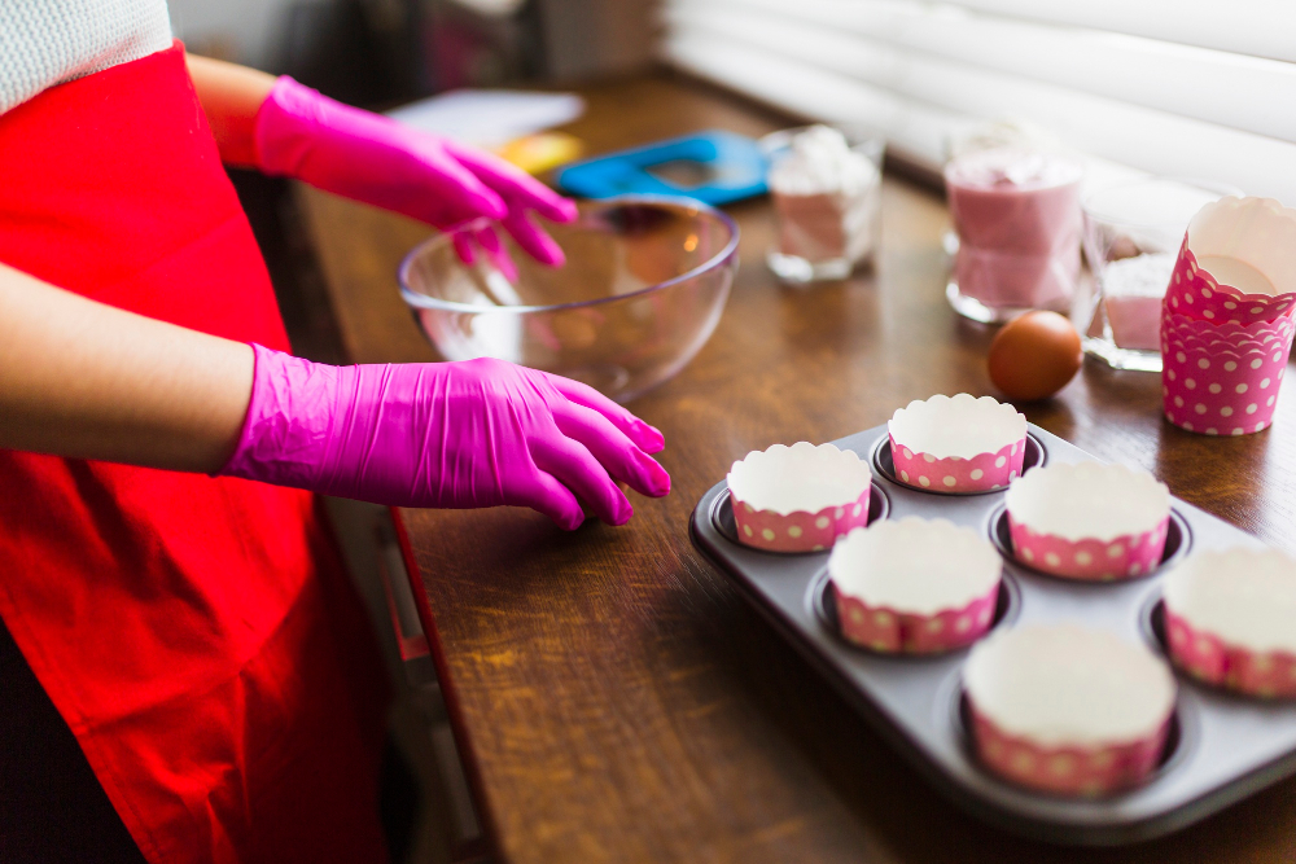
Q: Does a 16 cm opening suffice to grasp the pink polka dot cupcake liner at column 1067, row 707 across its width? True or false?
A: True.
Q: What is the longest dimension of the glass tumbler at column 1133, row 263? I need it in centimeters.
A: 10.0 cm.
Q: dist the pink polka dot cupcake liner at column 1067, row 707 to the pink rubber glove at column 446, row 438? I need it in centimeters.
A: 27.4 cm.
Q: Find the depth of the glass tumbler at column 1133, row 263. I need it in centimeters.
A: 66.0 cm.
Q: Is it the pink rubber glove at column 446, row 438 or the pink polka dot cupcake liner at column 1067, row 707 that's farther from the camera?
A: The pink rubber glove.
